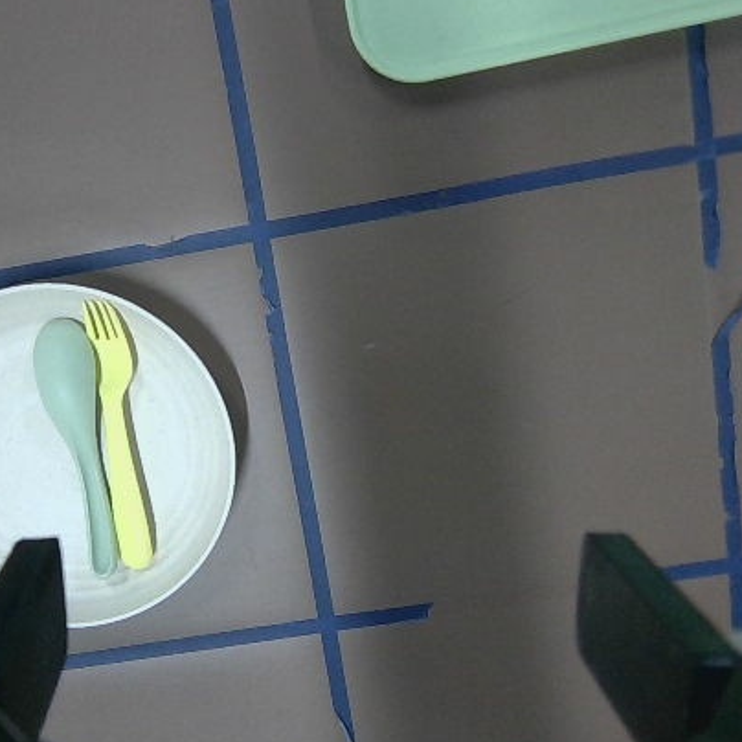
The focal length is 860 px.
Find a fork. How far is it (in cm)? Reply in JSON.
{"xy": [101, 320], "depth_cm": 47.0}
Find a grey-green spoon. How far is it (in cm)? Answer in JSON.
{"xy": [65, 357], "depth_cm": 46.8}
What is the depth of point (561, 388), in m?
0.478
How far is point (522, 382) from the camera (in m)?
0.479
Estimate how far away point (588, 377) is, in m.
0.476
